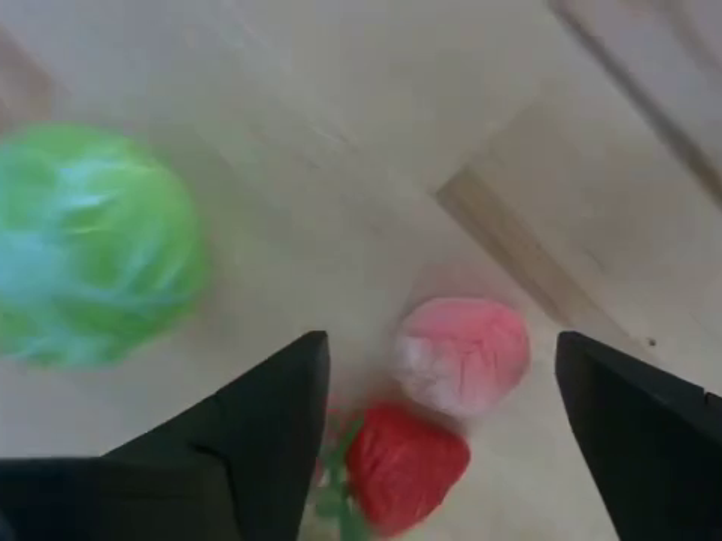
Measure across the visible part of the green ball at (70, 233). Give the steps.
True span ~ 4.9 cm
Endpoints: (70, 123), (70, 365)
Span in the image = 365 - 123 = 242 px
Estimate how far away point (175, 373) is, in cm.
14.7
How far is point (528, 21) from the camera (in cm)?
9.7
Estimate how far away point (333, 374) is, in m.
0.14
